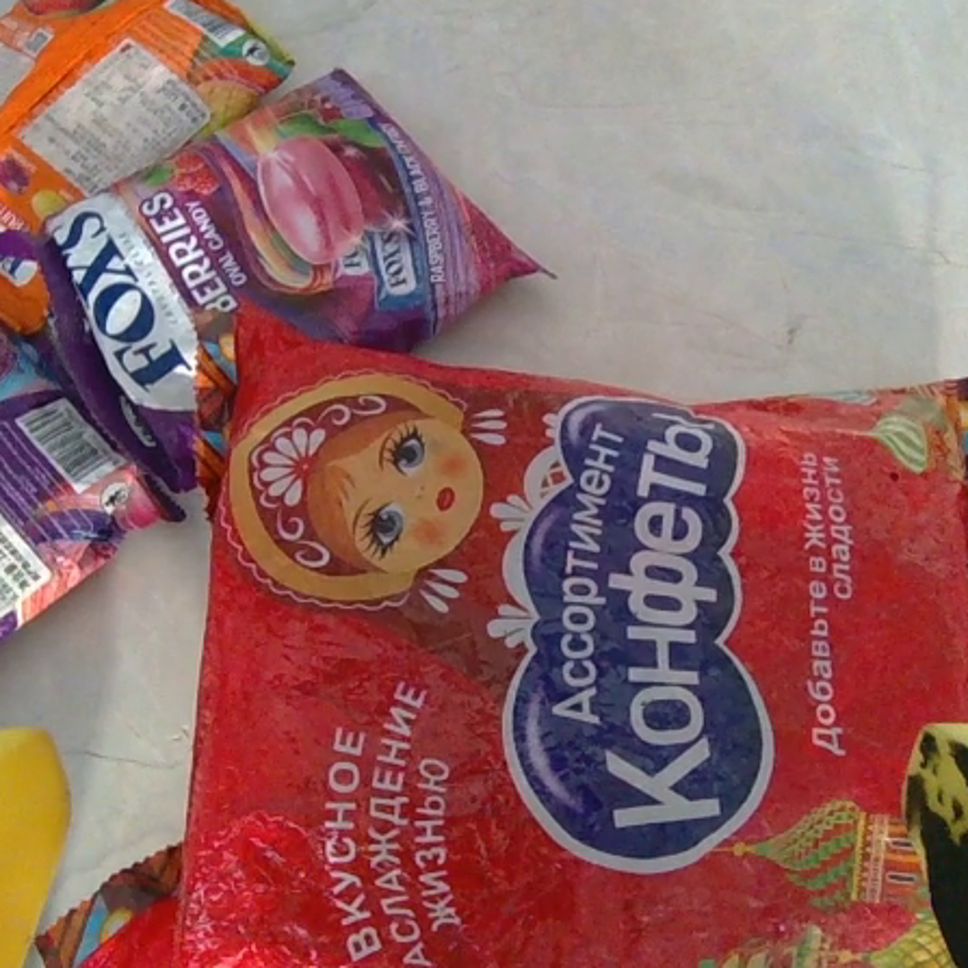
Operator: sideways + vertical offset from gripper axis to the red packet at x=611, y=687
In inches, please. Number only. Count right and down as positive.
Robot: (+1.2, +2.5)
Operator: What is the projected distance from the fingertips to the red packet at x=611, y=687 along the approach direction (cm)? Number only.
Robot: 8.5
